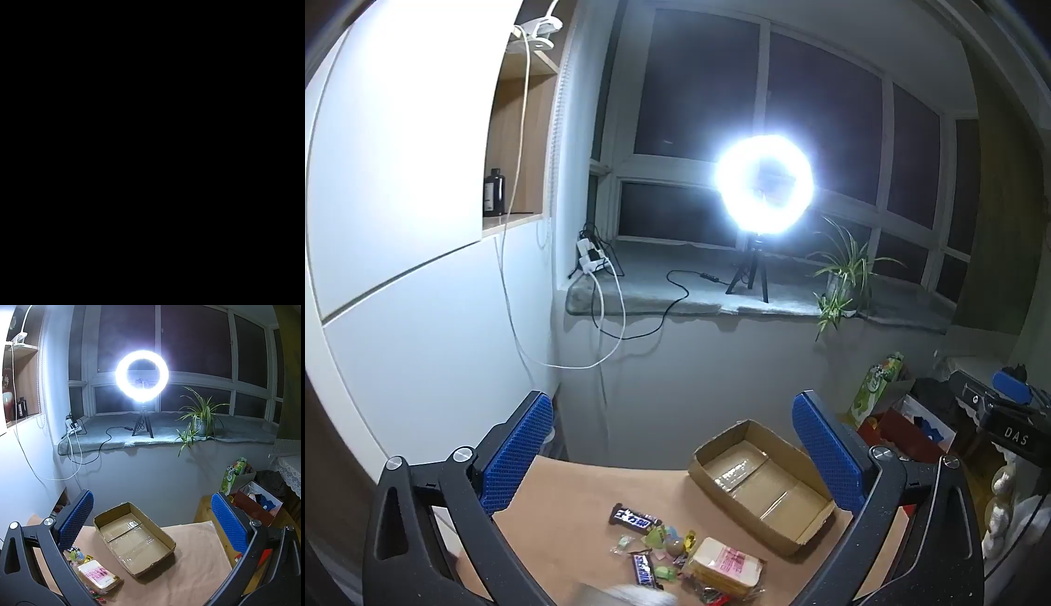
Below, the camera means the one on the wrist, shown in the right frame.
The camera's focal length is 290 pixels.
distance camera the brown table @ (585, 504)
Estimated at 38.5 cm.

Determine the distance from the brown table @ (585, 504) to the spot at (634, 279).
They're about 63.7 cm apart.

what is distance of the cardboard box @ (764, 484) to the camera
44.8 cm.

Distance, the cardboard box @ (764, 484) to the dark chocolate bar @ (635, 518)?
Straight line: 24.7 cm.

